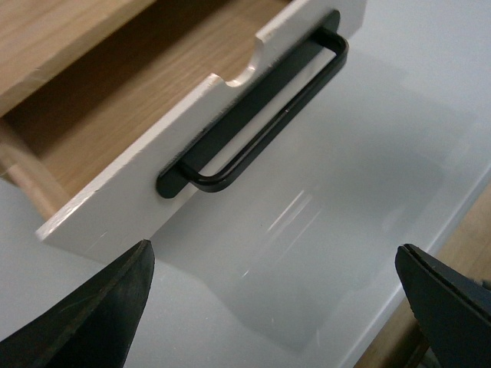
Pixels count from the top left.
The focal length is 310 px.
The estimated depth of the handle from the camera is 20.5cm.
To be in line with the handle, the fingertips should slide 5.0cm left.
